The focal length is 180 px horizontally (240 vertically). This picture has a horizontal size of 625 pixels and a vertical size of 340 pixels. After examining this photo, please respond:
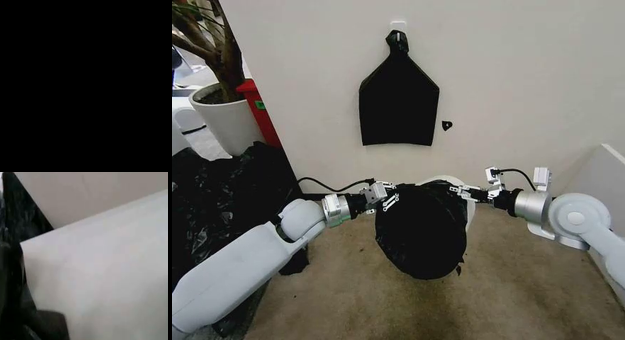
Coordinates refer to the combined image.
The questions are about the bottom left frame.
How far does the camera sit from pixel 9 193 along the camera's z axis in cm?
89.8

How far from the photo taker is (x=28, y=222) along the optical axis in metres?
0.93

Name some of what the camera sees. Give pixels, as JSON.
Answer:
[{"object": "bag", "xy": [4, 282]}]

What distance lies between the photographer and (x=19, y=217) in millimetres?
915

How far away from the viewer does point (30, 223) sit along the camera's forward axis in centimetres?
93.5

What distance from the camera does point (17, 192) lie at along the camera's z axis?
909 mm

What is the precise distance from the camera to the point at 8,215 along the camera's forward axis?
89.5cm
